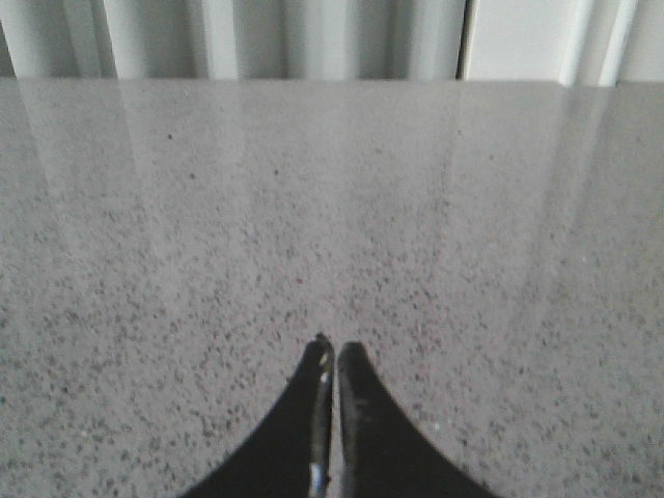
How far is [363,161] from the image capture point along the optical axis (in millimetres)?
393

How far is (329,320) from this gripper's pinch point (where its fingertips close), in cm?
11.1

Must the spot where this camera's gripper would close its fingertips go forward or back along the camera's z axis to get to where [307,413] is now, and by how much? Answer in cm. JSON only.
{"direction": "back", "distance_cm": 3.6}

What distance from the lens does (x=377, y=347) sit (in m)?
0.21

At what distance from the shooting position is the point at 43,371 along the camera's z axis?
20.0cm

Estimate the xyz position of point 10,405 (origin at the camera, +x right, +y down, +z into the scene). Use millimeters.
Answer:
(-118, 61, 186)

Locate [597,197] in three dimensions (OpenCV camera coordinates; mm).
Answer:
(174, -27, 341)

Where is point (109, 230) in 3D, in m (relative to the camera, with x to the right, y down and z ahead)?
(-0.130, -0.004, 0.295)

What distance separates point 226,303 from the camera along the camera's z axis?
0.24m

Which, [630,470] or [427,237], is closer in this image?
[630,470]

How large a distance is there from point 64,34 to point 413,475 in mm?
705

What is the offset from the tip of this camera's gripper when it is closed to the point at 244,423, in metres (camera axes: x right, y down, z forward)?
(-0.033, 0.034, 0.062)

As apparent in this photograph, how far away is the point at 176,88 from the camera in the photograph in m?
0.57

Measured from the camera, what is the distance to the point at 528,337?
22.0 centimetres

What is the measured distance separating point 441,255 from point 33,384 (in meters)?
0.20

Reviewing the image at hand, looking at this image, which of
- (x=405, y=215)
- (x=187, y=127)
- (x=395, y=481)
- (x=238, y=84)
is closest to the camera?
(x=395, y=481)

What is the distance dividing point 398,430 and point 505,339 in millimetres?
155

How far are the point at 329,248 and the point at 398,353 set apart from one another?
8.8cm

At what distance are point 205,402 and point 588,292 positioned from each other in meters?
0.18

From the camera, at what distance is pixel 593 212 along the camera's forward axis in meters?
0.32

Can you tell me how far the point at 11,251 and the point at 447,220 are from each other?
0.805 ft

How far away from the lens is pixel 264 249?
0.28 metres

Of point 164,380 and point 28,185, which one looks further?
point 28,185

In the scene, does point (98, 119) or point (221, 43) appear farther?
point (221, 43)

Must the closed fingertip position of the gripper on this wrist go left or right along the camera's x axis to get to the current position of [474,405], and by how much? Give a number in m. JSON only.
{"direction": "right", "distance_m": 0.050}

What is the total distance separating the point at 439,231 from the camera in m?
0.30

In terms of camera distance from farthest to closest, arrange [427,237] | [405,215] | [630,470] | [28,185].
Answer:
[28,185], [405,215], [427,237], [630,470]
